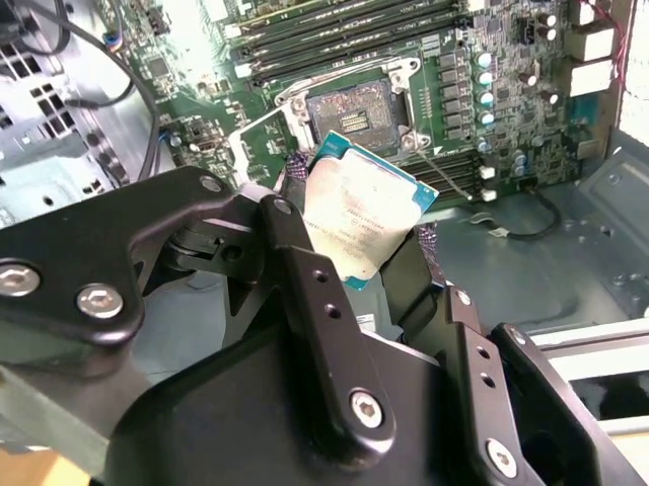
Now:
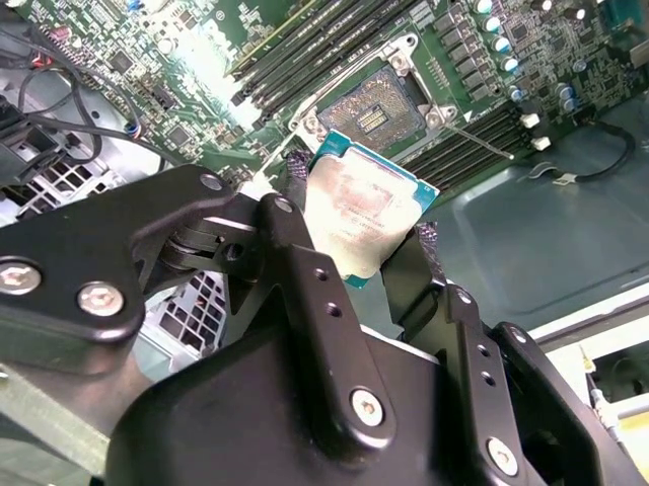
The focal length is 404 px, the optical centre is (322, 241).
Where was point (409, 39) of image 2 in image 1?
[412, 63]
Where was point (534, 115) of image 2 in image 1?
[492, 170]
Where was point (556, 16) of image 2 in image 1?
[534, 93]
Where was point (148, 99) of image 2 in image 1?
[139, 17]
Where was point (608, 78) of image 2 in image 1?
[554, 160]
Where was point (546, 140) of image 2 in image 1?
[493, 193]
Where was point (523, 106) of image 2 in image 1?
[485, 158]
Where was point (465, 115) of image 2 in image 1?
[435, 149]
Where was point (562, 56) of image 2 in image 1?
[527, 127]
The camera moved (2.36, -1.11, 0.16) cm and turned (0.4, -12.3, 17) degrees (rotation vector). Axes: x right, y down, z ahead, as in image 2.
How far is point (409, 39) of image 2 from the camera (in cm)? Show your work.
In image 1: (412, 63)
Lens distortion: small
Corrected for the turn = (412, 63) rotated by (-0.4, 12.3, -17) degrees = (446, 23)
Disparity in x = 446 − 409 = 37 px
Pixels from centre = 446 − 322 = 124 px
Depth = (focal length × move right − pixels from centre × move ahead) ÷ disparity = (404 × 2.36 − 124 × 0.16) ÷ 37 = (953.44 − 19.84) ÷ 37 = 933.6 ÷ 37 = 25.2 cm
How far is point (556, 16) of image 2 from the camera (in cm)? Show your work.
In image 1: (534, 93)
Lens distortion: small
Corrected for the turn = (534, 93) rotated by (-0.4, 12.3, -17) degrees = (595, -1)
Disparity in x = 595 − 556 = 39 px
Pixels from centre = 595 − 322 = 273 px
Depth = (focal length × move right − pixels from centre × move ahead) ÷ disparity = (404 × 2.36 − 273 × 0.16) ÷ 39 = (953.44 − 43.68) ÷ 39 = 909.76 ÷ 39 = 23.3 cm
